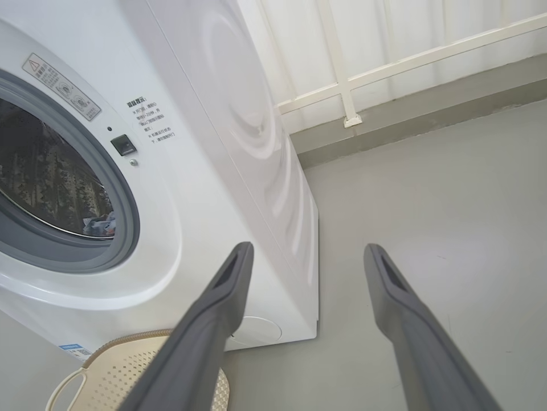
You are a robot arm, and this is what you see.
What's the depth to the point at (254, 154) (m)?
about 0.407 m
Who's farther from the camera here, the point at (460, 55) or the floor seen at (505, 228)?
the point at (460, 55)
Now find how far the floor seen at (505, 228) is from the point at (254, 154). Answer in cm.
about 49.0 cm
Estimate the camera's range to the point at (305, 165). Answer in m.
about 0.985 m
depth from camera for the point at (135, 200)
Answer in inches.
about 14.1 in
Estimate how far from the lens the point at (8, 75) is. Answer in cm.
about 28.0 cm
